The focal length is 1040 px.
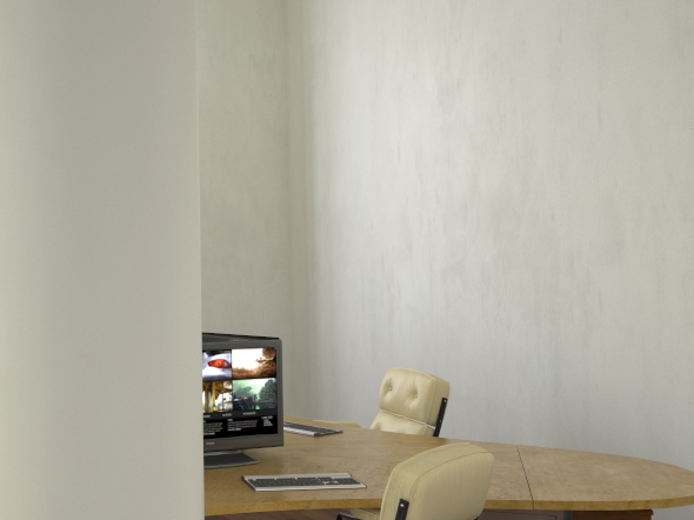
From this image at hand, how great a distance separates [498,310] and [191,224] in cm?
508

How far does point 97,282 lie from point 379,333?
20.9 ft

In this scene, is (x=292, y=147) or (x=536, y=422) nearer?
(x=536, y=422)

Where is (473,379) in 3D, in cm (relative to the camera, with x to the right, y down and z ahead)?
(78, 77, 727)

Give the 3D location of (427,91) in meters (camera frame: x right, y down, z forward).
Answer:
(0.55, -1.19, 7.63)

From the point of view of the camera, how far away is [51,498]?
1.92 metres

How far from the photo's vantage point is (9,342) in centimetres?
193

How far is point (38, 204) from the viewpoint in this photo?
1.92 m

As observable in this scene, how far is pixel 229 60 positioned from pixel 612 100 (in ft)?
13.2

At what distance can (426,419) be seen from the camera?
619cm

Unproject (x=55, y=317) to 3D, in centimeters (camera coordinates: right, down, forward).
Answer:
(-54, 11, 192)

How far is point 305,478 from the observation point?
15.1 feet

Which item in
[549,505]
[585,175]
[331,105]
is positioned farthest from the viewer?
[331,105]

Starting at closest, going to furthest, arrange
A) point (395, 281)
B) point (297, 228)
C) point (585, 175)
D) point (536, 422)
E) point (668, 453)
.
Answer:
point (668, 453)
point (585, 175)
point (536, 422)
point (395, 281)
point (297, 228)

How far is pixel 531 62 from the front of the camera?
6688mm

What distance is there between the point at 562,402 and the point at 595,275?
2.60 feet

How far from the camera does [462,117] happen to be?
7.29 metres

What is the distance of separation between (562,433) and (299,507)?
106 inches

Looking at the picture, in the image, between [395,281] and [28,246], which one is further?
[395,281]

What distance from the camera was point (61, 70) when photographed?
1.92 meters

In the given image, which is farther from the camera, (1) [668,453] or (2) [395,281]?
(2) [395,281]

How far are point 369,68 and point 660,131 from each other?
290cm

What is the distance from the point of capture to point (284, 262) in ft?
31.2
